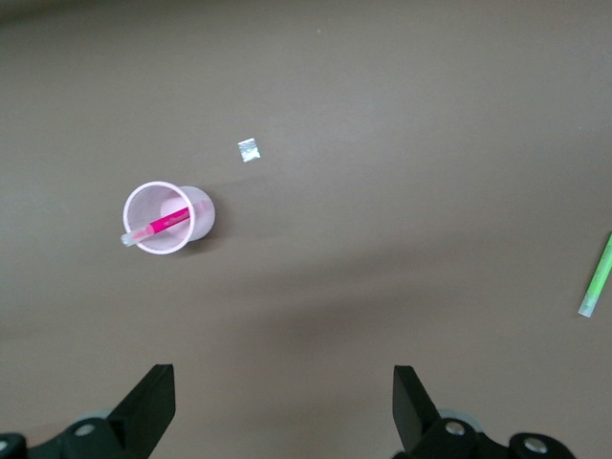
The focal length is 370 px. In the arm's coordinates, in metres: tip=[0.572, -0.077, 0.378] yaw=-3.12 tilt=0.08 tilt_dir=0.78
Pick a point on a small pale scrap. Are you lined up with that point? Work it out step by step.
Small pale scrap: at (250, 150)
Spot straight below the gripper: (317, 238)
Error right in the image ≈ -0.094 m
Error up in the image ≈ 0.129 m
Image right, in the arm's axes = (cos(yaw), sin(yaw)) = (cos(-3.12), sin(-3.12)) = (-1.000, -0.022)
Image up, in the arm's axes = (-sin(yaw), cos(yaw)) = (0.022, -1.000)
Move = error right · image right + error up · image up = -0.094 · (-1.000, -0.022) + 0.129 · (0.022, -1.000) = (0.097, -0.127) m
New position = tip + move = (0.572, -0.077) + (0.097, -0.127) = (0.669, -0.204) m
Distance to move = √(0.097² + (-0.127)²) = 0.160 m
Lined up (within 0.02 m)? 0.160 ≥ 0.02, so no
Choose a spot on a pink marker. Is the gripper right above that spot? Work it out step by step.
Pink marker: at (139, 234)
Spot straight below the gripper: (317, 238)
Error right in the image ≈ -0.217 m
Error up in the image ≈ 0.023 m
Image right, in the arm's axes = (cos(yaw), sin(yaw)) = (cos(-3.12), sin(-3.12)) = (-1.000, -0.022)
Image up, in the arm's axes = (-sin(yaw), cos(yaw)) = (0.022, -1.000)
Move = error right · image right + error up · image up = -0.217 · (-1.000, -0.022) + 0.023 · (0.022, -1.000) = (0.218, -0.018) m
New position = tip + move = (0.572, -0.077) + (0.218, -0.018) = (0.790, -0.095) m
Distance to move = √(0.218² + (-0.018)²) = 0.219 m
Lined up (within 0.02 m)? 0.219 ≥ 0.02, so no
